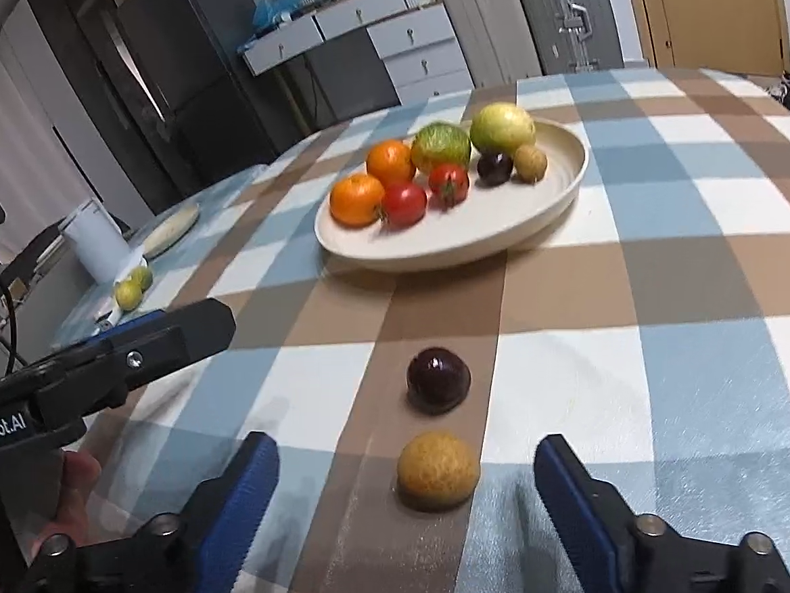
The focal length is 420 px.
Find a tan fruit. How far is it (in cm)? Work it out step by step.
Pixel: (438, 471)
Edges: (396, 468), (480, 475)
Span in pixels = sqrt((480 - 396)**2 + (475 - 468)**2) = 84 px
True span ~ 2.8 cm
Distance = focal length * true span / span in pixels = 420 * 2.8 / 84 = 14.0 cm
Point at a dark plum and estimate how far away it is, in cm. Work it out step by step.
Pixel: (438, 380)
Edges: (406, 381), (471, 381)
Span in pixels = 471 - 406 = 65 px
True span ~ 2.6 cm
Distance = focal length * true span / span in pixels = 420 * 2.6 / 65 = 16.8 cm
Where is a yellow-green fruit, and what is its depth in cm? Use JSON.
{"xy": [502, 127], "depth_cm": 26.7}
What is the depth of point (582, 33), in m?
1.177
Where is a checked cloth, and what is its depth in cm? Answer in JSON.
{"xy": [690, 248], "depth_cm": 17.9}
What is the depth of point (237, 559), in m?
0.078
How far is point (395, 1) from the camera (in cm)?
129.2
